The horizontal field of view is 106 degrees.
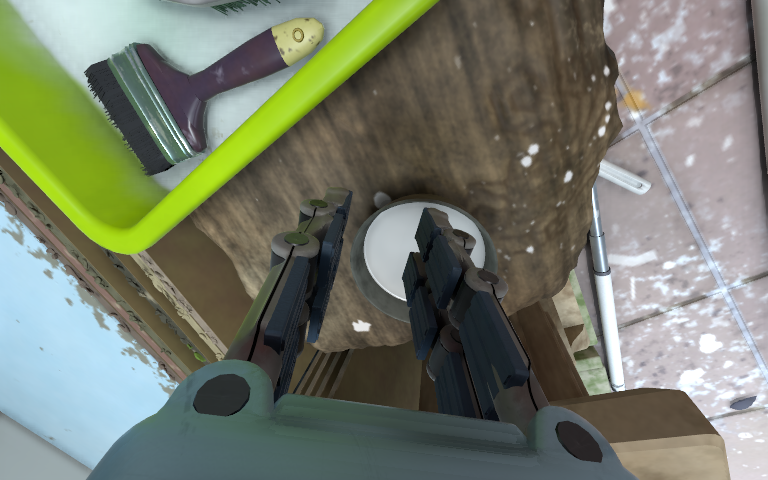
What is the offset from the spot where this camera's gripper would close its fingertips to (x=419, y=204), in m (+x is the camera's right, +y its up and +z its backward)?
(0.032, 0.038, -0.100)

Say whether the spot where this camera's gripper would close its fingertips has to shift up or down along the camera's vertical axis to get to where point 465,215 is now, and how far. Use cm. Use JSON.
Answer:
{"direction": "up", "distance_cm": 2.6}

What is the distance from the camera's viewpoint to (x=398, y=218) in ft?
0.847

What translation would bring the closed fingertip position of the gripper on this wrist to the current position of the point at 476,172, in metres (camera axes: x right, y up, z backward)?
(0.081, 0.065, -0.103)

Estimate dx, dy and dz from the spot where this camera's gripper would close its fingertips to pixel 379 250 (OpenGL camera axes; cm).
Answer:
(-0.2, -0.2, -12.7)

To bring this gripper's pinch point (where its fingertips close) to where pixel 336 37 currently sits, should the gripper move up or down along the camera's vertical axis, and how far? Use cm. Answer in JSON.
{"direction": "up", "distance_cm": 11.6}

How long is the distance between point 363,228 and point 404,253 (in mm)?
51

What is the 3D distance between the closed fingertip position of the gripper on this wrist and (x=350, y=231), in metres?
0.153

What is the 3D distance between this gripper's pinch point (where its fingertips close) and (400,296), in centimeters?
15.5

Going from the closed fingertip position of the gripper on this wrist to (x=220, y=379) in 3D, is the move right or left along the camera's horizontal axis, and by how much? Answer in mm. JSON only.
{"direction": "left", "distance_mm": 24}

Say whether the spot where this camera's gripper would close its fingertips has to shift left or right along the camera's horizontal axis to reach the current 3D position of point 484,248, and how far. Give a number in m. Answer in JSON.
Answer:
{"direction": "right", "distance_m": 0.090}

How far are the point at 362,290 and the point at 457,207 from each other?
11.5cm

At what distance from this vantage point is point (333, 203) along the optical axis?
130 millimetres

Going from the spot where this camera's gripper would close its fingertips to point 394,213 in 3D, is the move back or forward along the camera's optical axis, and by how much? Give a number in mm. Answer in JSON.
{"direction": "forward", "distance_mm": 108}

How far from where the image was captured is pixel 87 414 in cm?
45.2

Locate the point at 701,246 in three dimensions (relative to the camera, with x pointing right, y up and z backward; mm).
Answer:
(611, -13, -566)

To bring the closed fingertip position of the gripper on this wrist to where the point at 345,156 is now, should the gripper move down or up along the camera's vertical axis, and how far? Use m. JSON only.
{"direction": "up", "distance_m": 0.083}

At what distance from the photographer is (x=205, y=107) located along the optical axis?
0.257m

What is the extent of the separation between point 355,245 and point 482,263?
114mm

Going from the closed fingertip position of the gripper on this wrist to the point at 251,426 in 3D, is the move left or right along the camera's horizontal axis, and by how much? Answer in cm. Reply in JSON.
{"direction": "left", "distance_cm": 1.6}
